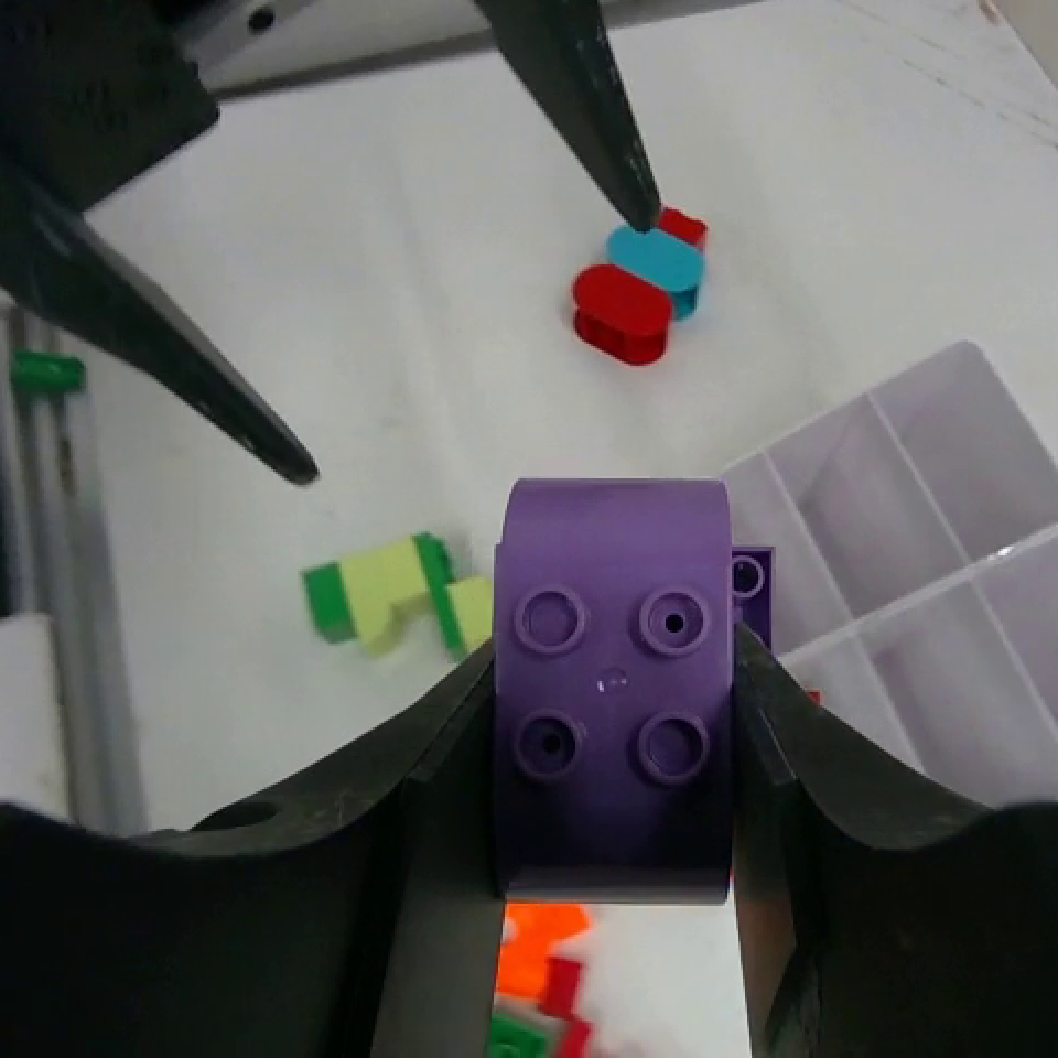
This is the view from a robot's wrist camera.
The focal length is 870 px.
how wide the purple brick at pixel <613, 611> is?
Around 0.031 m across.

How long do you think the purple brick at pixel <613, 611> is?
Probably 0.058 m.

